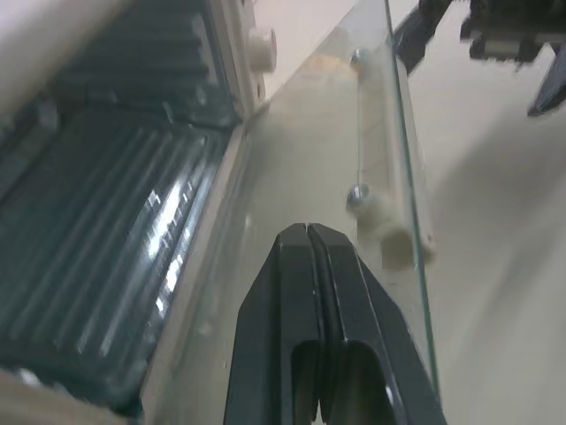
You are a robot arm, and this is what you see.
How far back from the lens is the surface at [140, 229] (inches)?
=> 9.4 in
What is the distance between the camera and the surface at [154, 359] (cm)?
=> 17.9 cm
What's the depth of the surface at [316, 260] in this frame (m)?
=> 0.073 m
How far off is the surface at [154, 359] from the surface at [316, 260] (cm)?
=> 14.4 cm
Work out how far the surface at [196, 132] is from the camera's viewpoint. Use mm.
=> 301 mm
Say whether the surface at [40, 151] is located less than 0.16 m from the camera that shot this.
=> no
